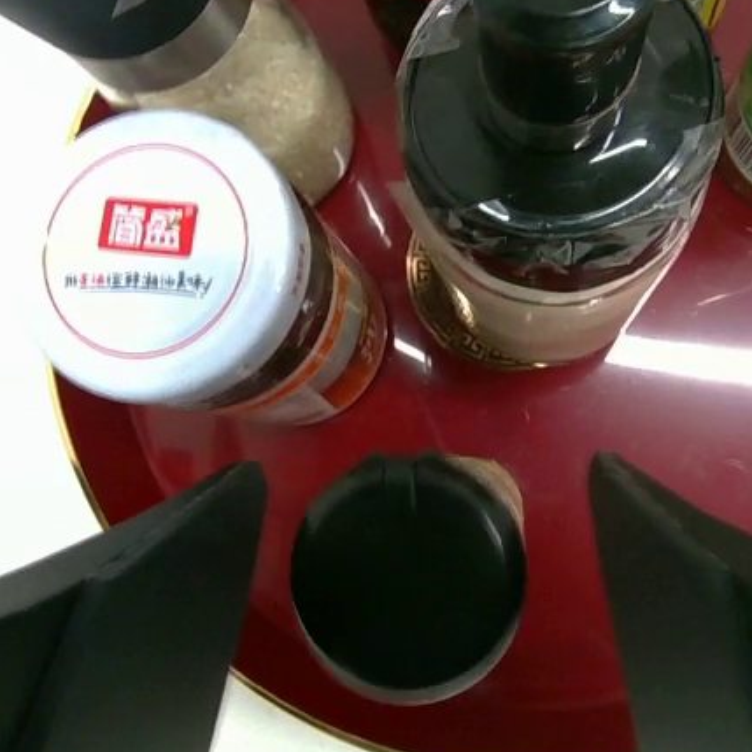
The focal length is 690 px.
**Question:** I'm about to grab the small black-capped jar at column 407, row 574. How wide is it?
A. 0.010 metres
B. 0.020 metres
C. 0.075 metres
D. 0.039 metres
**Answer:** D

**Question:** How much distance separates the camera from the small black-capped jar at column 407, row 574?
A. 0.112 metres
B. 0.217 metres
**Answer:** A

